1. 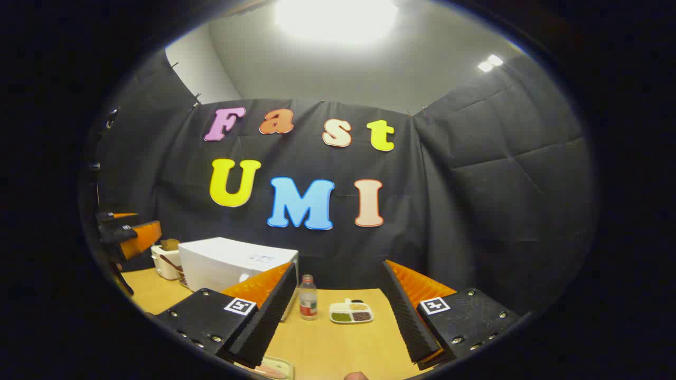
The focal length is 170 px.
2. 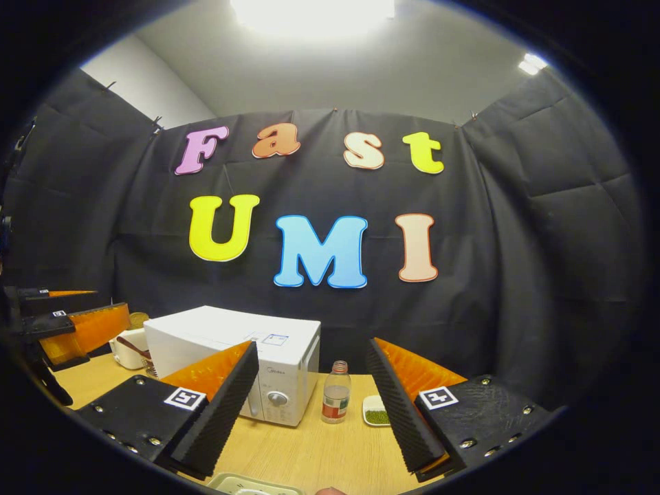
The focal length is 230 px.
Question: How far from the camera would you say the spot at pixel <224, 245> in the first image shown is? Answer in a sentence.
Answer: From the lens, the spot at pixel <224, 245> in the first image shown is about 54.8 cm away.

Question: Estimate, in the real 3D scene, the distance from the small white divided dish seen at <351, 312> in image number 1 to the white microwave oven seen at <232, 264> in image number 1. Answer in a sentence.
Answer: The distance separating the small white divided dish seen at <351, 312> in image number 1 and the white microwave oven seen at <232, 264> in image number 1 is roughly 46.5 cm.

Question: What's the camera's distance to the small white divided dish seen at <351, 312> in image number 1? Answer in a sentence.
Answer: The estimated depth of the small white divided dish seen at <351, 312> in image number 1 from the camera is 49.1 cm.

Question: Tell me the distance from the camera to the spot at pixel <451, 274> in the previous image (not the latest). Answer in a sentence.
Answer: The spot at pixel <451, 274> in the previous image (not the latest) has a depth from the camera of 58.3 cm.

